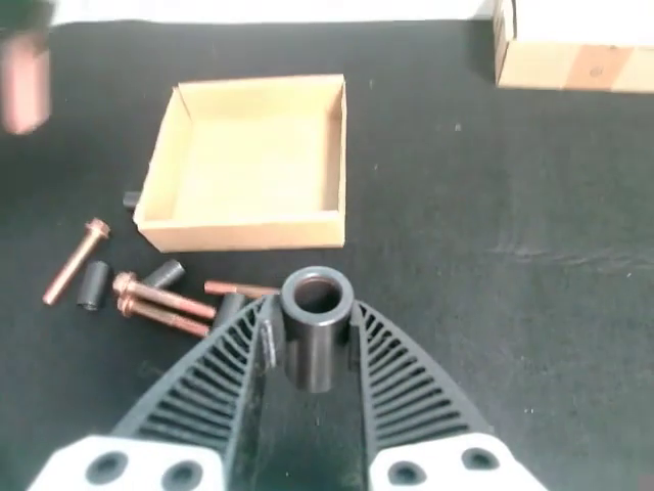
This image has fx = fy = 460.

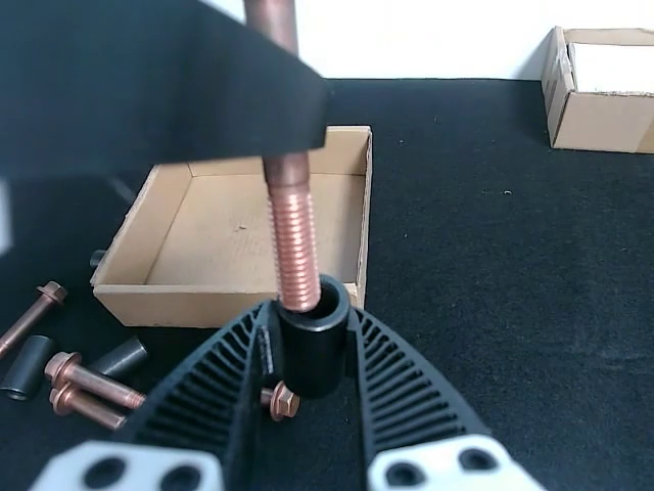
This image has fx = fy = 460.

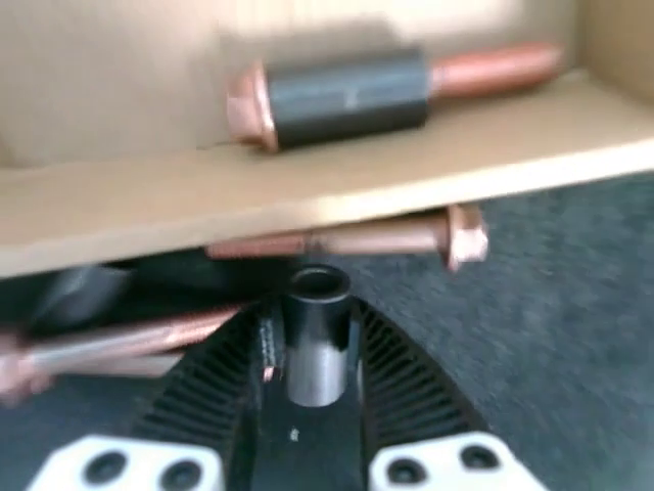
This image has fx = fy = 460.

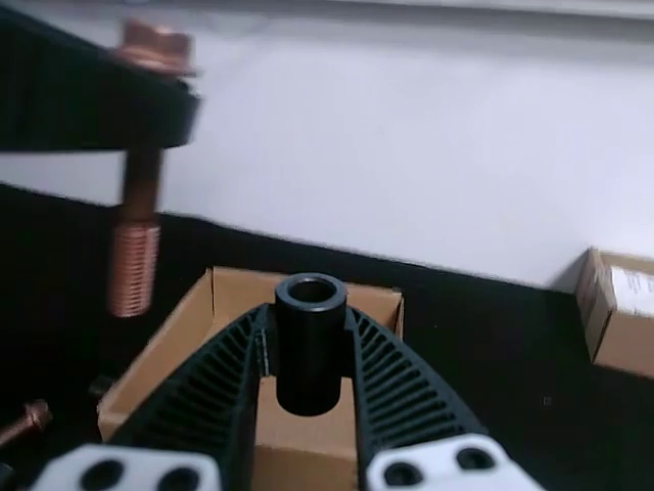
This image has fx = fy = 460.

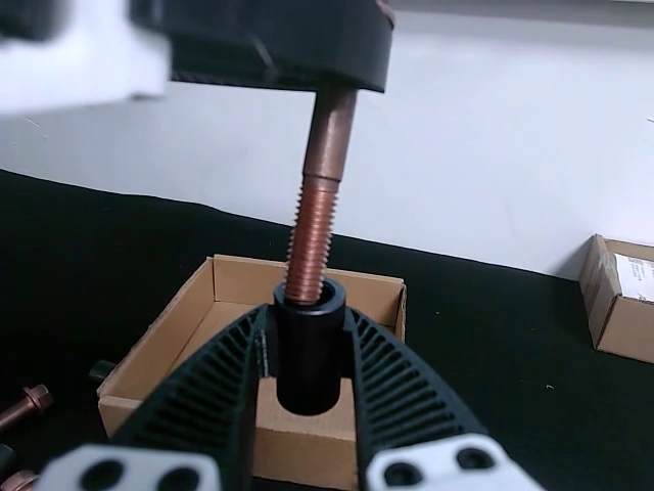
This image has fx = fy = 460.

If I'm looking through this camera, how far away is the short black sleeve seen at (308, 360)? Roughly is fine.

About 12 centimetres.

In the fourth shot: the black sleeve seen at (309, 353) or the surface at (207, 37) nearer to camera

It looks like the black sleeve seen at (309, 353) is nearer.

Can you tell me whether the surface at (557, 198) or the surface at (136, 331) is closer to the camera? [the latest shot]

The closer one is the surface at (136, 331).

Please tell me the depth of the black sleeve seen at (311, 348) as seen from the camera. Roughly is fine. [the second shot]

Roughly 12 centimetres.

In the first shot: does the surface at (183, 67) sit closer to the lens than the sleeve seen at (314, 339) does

no

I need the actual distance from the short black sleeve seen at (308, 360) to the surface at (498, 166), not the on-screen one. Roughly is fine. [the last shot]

Looks like 37 centimetres.

